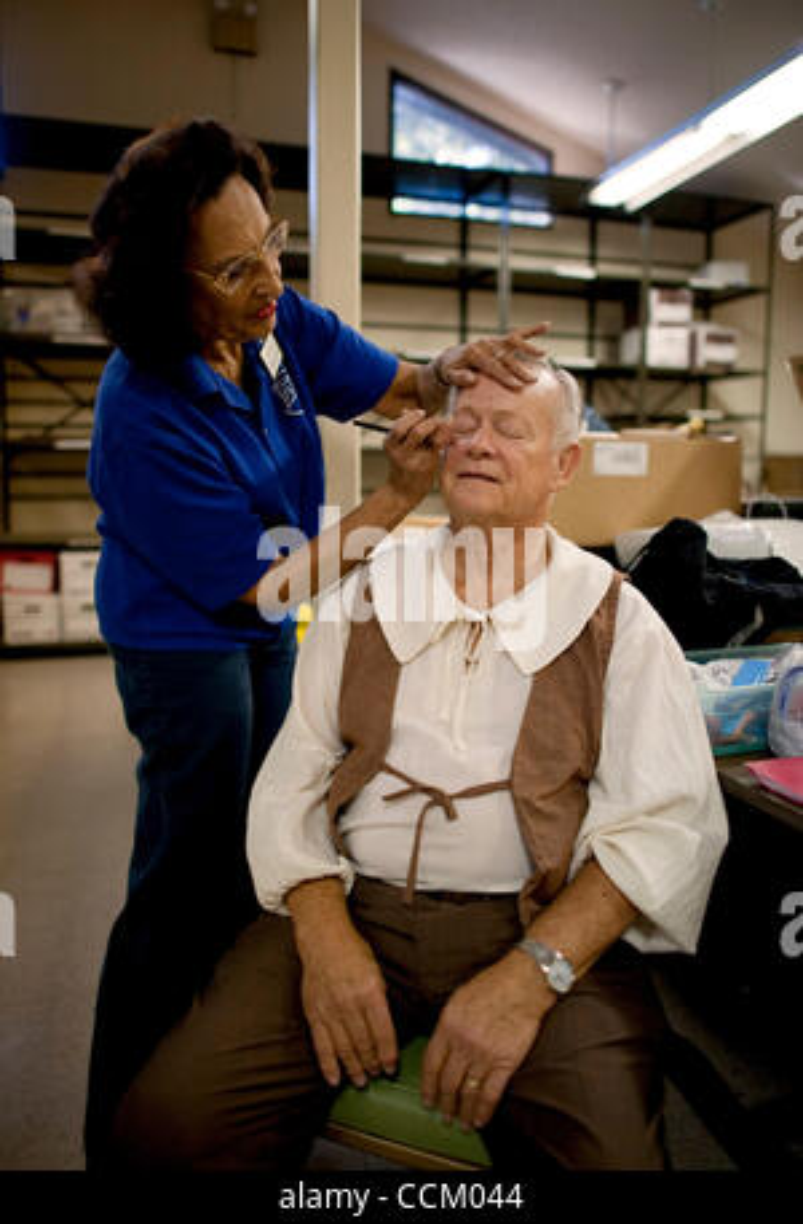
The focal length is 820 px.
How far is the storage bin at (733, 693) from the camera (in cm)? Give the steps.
Edge pixels: (739, 648), (739, 755)
Actual size ≈ 16.5 cm
Size in the image = 755 − 648 = 107 px
Depth = focal length × actual size / size in the image = 820 × 16.5 / 107 = 126.4 cm
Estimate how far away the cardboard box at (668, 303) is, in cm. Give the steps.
Edge pixels: (648, 306), (693, 306)
Actual size ≈ 31.5 cm
Size in the image = 693 − 648 = 45 px
Depth = focal length × actual size / size in the image = 820 × 31.5 / 45 = 574.0 cm
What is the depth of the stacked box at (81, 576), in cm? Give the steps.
Edge pixels: (78, 550), (78, 596)
Actual size ≈ 27.7 cm
Size in the image = 596 − 550 = 46 px
Depth = focal length × actual size / size in the image = 820 × 27.7 / 46 = 493.8 cm
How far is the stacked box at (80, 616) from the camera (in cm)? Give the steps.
Edge pixels: (83, 597), (83, 644)
Actual size ≈ 29.1 cm
Size in the image = 644 − 597 = 47 px
Depth = focal length × actual size / size in the image = 820 × 29.1 / 47 = 507.7 cm
